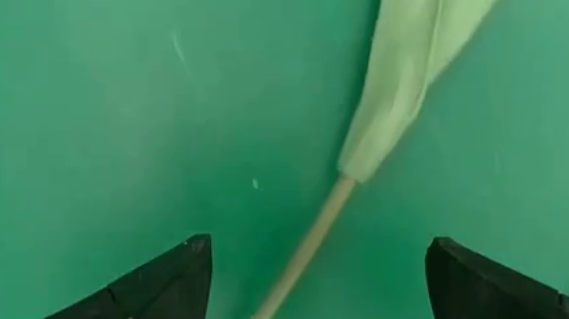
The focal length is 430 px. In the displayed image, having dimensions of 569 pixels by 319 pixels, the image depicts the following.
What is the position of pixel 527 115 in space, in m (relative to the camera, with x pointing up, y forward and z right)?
(0.014, 0.136, 0.077)

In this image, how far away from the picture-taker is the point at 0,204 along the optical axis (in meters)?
0.118

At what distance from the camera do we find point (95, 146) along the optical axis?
0.121 metres

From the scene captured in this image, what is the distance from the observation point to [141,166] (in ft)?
0.401

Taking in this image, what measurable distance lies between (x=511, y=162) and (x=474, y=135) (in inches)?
0.60

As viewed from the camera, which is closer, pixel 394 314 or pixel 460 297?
pixel 460 297

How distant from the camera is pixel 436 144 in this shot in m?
0.132

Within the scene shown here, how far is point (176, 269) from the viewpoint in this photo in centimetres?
7.9

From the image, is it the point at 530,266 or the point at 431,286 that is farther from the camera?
the point at 530,266

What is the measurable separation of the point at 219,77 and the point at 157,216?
4.4 centimetres

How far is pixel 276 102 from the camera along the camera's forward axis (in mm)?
127

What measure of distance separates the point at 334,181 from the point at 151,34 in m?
0.068

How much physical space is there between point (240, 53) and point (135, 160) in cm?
4.3

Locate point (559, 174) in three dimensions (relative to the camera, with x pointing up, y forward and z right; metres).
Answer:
(-0.005, 0.137, 0.088)

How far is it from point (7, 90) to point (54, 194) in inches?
1.24

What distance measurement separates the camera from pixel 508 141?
13.5 cm

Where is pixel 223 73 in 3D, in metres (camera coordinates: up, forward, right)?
(0.025, 0.125, -0.018)

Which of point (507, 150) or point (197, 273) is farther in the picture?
point (507, 150)

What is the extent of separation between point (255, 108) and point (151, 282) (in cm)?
6.6

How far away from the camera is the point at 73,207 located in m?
0.120

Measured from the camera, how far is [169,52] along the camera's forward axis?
12.4 centimetres
